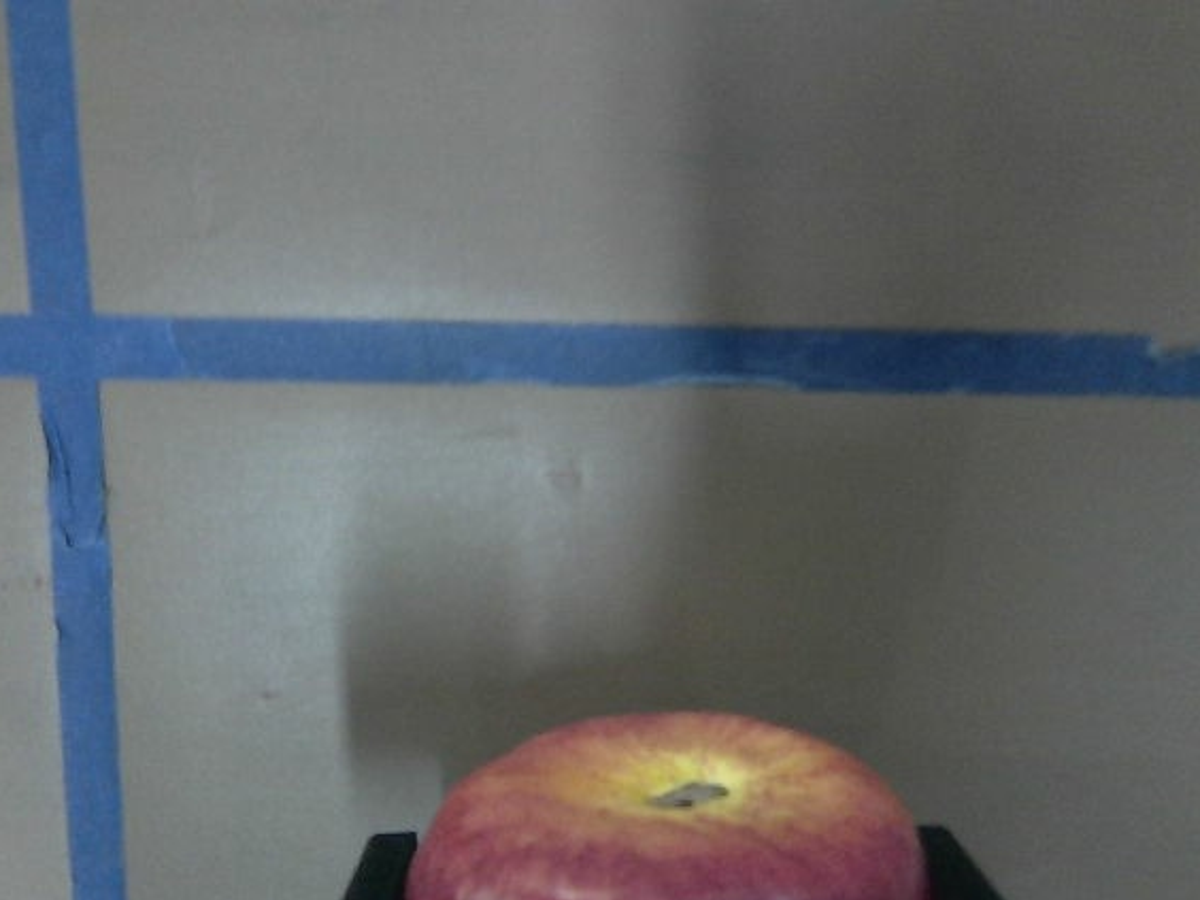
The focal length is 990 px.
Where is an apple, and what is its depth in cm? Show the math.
Position in the image: (641, 867)
Edges: (411, 867), (922, 867)
Size in pixels = 922 - 411 = 511 px
Real size ≈ 6.9 cm
Distance = focal length * real size / size in pixels = 990 * 6.9 / 511 = 13.4 cm
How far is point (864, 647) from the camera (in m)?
0.169
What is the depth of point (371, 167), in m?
0.154
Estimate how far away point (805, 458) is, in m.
0.163
